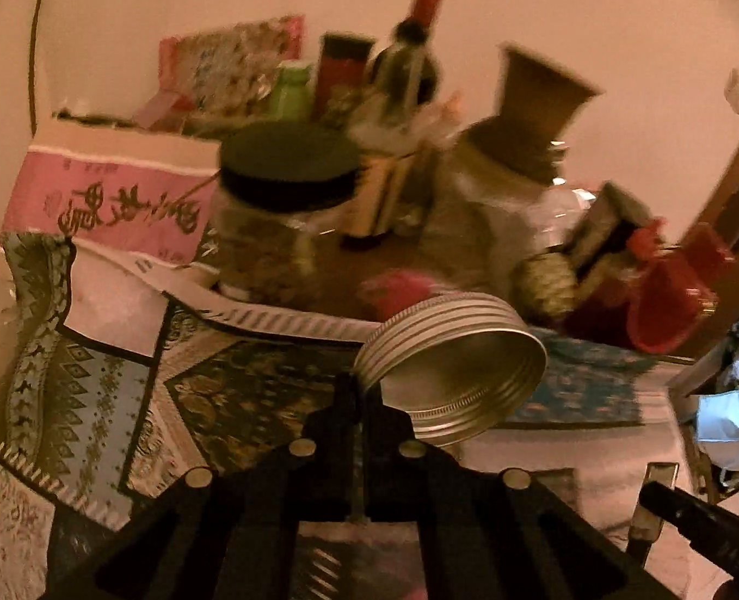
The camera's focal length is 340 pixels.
The difference in camera distance, the brown paper cup near (537, 95) minus the black lid near (289, 165), is 0.023 m.
In this photo, of the silver metal screw lid near (461, 367) and the wine bottle near (414, 41), the more distant one is the wine bottle.
Comparing how far the spot at pixel (90, 228) and the spot at pixel (558, 449) are from the camera, the farther is the spot at pixel (558, 449).
From where the picture was taken, the spot at pixel (587, 493) is about 0.205 m away.
The picture puts the spot at pixel (205, 71) at a depth of 0.326 m.
The actual distance between the black lid near (289, 165) and the silver metal screw lid near (461, 367) is close to 0.127 m.
Seen from the camera, of the spot at pixel (136, 121) and the spot at pixel (458, 159) the further one is the spot at pixel (136, 121).
Looking through the camera, the spot at pixel (500, 104) is about 0.201 m away.
